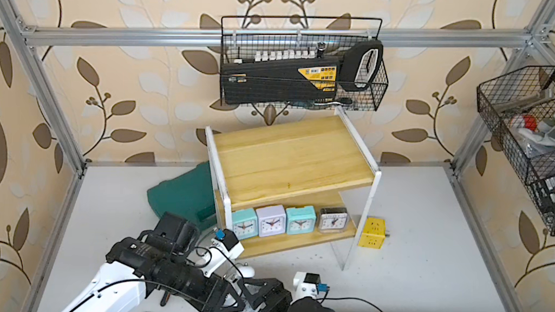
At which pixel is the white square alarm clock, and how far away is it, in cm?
(271, 220), 84.4 cm
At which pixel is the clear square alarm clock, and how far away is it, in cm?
(335, 219), 84.7 cm
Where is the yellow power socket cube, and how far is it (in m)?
(373, 234), 1.002 m
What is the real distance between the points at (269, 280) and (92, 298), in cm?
31.8
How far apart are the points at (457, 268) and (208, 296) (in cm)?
68.8
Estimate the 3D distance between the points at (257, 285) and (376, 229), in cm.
42.2
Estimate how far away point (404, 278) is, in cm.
99.0
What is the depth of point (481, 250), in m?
1.057
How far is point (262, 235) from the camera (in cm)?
85.9
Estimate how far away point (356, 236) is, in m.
0.876
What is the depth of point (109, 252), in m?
0.568
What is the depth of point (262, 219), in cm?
83.0
